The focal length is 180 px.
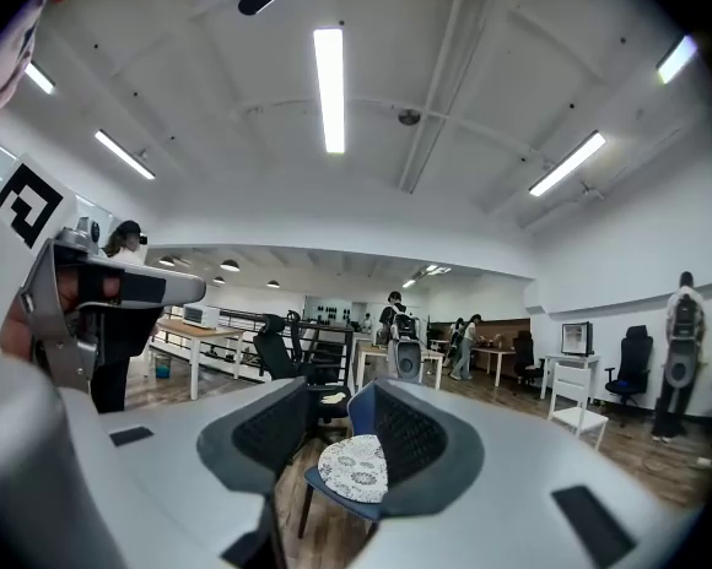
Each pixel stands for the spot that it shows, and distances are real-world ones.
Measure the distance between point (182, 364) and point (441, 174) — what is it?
508.2cm

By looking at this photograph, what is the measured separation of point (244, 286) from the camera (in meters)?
5.601

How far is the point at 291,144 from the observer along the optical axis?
228.4 cm

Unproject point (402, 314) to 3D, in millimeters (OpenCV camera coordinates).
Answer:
(536, 348, 2121)

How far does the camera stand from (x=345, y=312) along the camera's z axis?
588.1 centimetres

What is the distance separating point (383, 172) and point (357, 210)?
0.784 meters

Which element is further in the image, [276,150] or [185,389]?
[276,150]

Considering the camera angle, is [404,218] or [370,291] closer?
[404,218]

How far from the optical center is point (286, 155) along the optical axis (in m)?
2.499

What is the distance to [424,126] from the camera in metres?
1.820

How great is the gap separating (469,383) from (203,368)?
4922mm

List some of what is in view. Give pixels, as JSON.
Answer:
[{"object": "round patterned cushion", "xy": [354, 467]}]

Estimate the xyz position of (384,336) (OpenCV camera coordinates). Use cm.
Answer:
(40.4, 72.3, 251.8)

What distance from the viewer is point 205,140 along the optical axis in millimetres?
1982

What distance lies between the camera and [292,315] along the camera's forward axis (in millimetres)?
2045

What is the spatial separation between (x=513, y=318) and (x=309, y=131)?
5229mm

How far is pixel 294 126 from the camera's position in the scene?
198.9 centimetres

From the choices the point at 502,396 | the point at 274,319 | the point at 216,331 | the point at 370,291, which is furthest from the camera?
the point at 370,291
